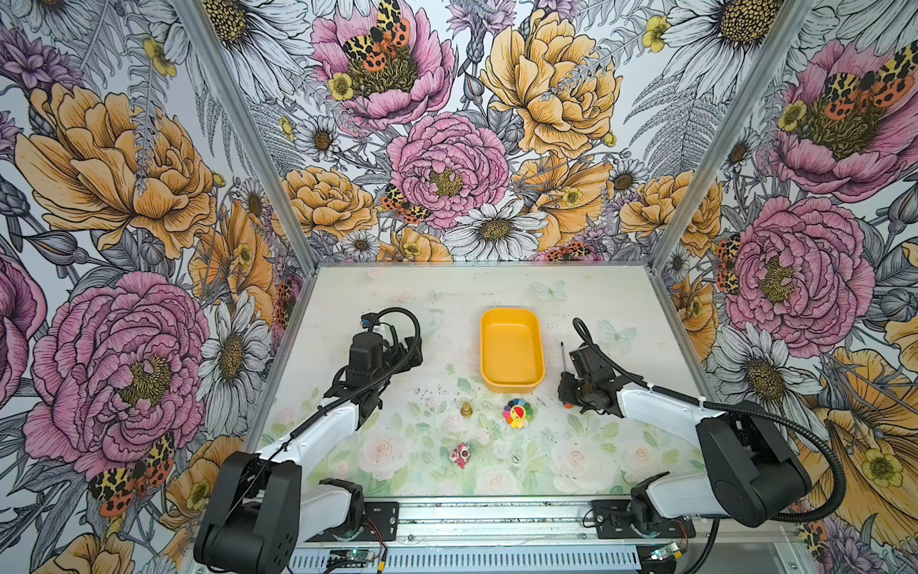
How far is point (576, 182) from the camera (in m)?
1.045
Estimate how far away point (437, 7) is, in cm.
74.6
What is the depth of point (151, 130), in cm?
64.4
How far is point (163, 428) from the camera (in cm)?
67.1
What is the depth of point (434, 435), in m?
0.873
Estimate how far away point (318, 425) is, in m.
0.538
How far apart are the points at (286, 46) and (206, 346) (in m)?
0.672
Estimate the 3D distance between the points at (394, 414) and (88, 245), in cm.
64.4
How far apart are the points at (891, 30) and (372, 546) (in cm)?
128.1
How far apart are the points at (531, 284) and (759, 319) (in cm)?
58.9
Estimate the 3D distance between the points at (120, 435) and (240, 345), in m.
0.328
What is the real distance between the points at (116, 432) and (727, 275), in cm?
131.5
